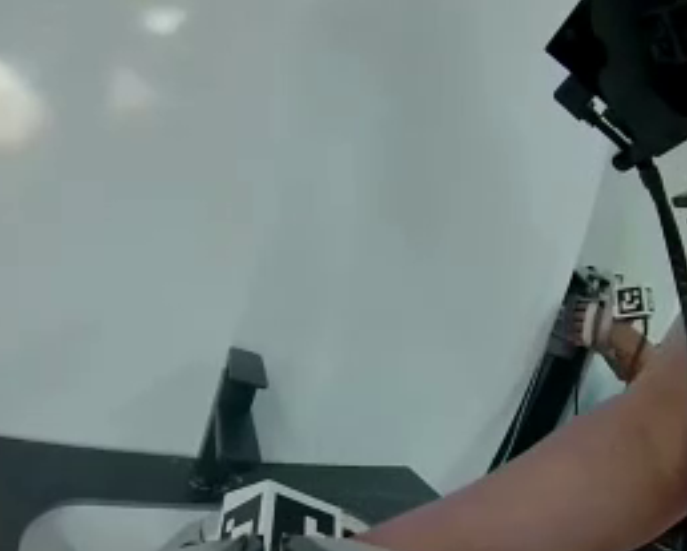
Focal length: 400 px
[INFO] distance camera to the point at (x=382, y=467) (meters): 0.67
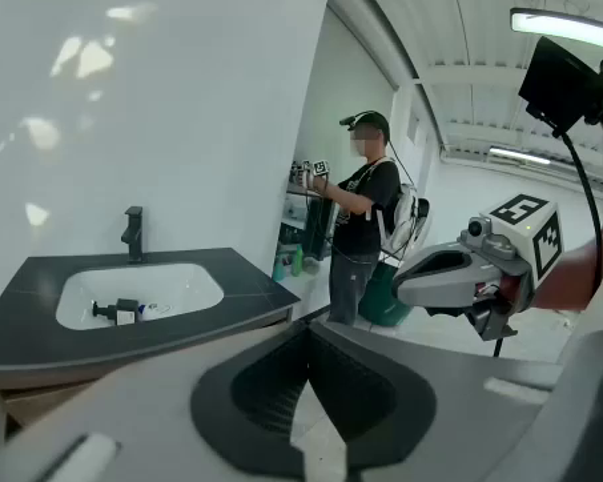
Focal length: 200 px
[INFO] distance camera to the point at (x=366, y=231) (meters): 0.97
